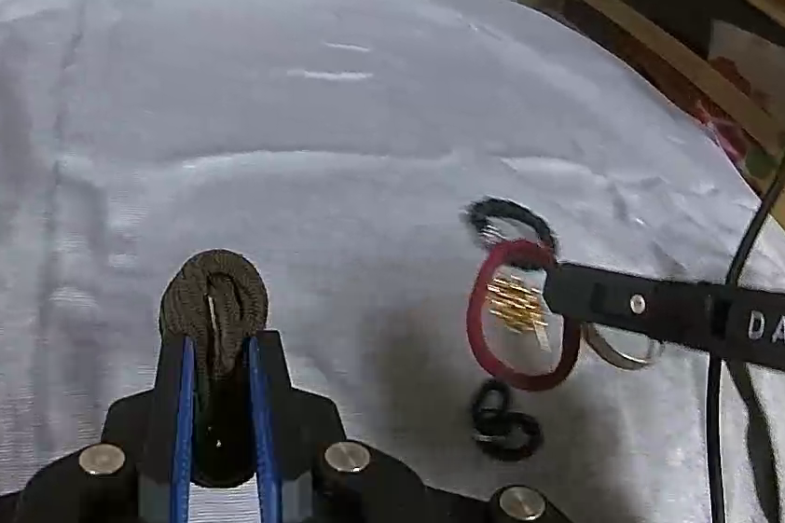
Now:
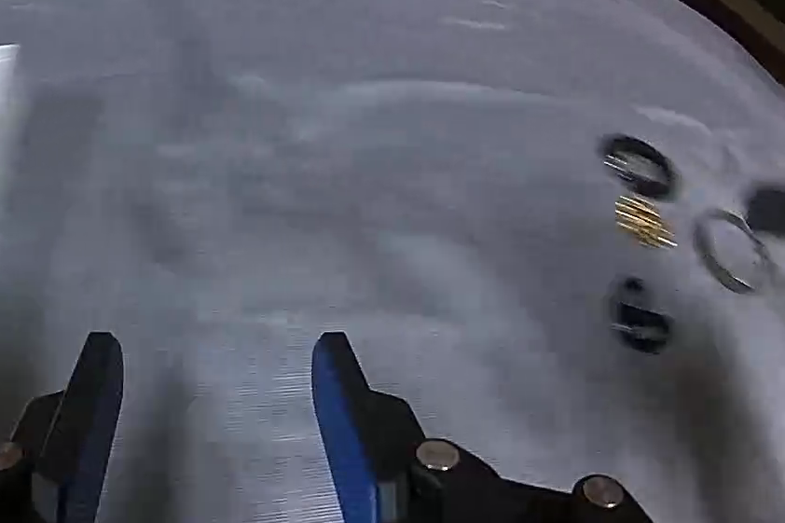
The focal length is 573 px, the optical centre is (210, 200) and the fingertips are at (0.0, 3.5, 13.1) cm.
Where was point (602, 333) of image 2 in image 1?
[452, 443]
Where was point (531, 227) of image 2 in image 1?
[375, 323]
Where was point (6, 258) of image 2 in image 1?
out of view
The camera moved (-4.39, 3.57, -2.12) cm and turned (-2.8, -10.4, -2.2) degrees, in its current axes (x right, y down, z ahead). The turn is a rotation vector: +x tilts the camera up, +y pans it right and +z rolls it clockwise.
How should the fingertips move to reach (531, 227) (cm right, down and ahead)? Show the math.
Match in image 1: (375, 323)
Lens distortion: significant, but it mostly cancels in the depth
With the camera's turn undone = (375, 323) rotated by (2.8, 10.4, 2.2) degrees = (488, 310)
Disparity in y = 310 − 227 = 83 px
Pixels from centre = 310 − 200 = 110 px
Depth = (focal length × move down − pixels from centre × move ahead) ÷ disparity = (573 × 3.57 − 110 × (-2.12)) ÷ 83 = (2045.61 − (-233.2)) ÷ 83 = 2278.81 ÷ 83 = 27.5 cm
Right of the camera ≈ 17.4 cm
Down from the camera ≈ 1.5 cm
From the fingertips = (right, down, depth) − fingertips = (17.4, 1.5, 27.5) − (0.0, 3.5, 13.1) = (17.4, -2.0, 14.4) cm
Between the fingers? no
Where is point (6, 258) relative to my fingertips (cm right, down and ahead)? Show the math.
Match in image 1: out of view, so can't triangulate
Depth by eye ≈ 25.1 cm
Right of the camera ≈ -9.4 cm
Down from the camera ≈ 2.7 cm
From the fingertips = (right, down, depth) − fingertips = (-9.4, 2.7, 25.1) − (0.0, 3.5, 13.1) = (-9.4, -0.8, 12.0) cm
Between the fingers? no
